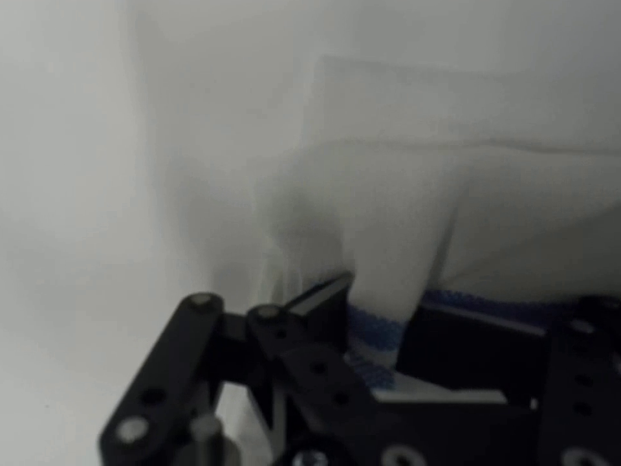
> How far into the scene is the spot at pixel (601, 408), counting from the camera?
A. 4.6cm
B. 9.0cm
B
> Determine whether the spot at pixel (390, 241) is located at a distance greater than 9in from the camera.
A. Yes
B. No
B
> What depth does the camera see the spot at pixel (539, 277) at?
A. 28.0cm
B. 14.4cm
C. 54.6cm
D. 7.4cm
B
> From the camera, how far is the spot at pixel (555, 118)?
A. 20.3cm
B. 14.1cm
B
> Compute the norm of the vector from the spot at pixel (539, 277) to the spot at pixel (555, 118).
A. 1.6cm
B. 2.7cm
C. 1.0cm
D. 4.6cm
D
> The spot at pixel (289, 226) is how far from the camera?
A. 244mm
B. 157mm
B
